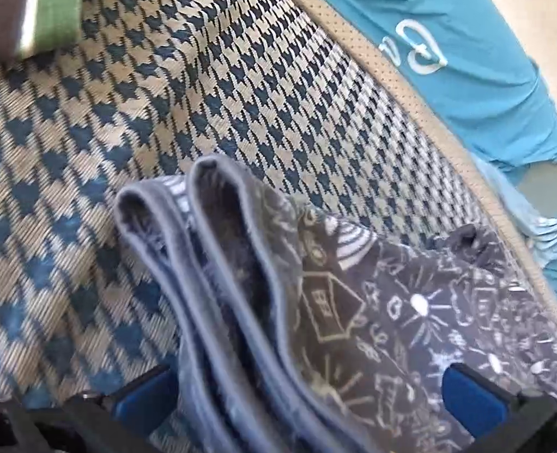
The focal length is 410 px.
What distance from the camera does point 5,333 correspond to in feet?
0.393

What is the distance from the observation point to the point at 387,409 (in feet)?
0.650

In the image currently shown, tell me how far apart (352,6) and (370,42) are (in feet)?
0.161

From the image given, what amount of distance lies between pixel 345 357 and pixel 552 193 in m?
0.536

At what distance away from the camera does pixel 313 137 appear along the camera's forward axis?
0.311 m

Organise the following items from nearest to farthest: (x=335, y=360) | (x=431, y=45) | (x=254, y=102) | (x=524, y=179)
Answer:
1. (x=335, y=360)
2. (x=254, y=102)
3. (x=431, y=45)
4. (x=524, y=179)

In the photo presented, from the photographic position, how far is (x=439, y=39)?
43.4 cm

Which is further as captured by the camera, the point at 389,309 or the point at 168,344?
the point at 389,309

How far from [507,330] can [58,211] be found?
36.7cm

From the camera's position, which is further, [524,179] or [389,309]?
[524,179]

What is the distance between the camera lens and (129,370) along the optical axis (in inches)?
5.86

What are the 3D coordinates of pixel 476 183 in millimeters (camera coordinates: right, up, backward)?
(269, 64, -509)

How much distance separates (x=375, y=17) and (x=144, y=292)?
0.410 metres

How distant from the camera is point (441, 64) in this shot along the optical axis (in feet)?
1.476

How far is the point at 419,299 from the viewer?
0.271 m

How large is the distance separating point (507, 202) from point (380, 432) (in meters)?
0.467

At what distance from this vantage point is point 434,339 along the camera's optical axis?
257 mm

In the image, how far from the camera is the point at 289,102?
0.309 m

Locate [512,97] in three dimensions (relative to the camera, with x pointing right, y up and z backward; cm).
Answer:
(30.7, 18.2, -46.1)

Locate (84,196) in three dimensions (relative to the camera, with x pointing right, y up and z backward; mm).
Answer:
(-86, 15, -164)

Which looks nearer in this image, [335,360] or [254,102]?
[335,360]

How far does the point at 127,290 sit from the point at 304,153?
176 millimetres

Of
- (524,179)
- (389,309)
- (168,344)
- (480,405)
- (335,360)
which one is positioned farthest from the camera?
(524,179)
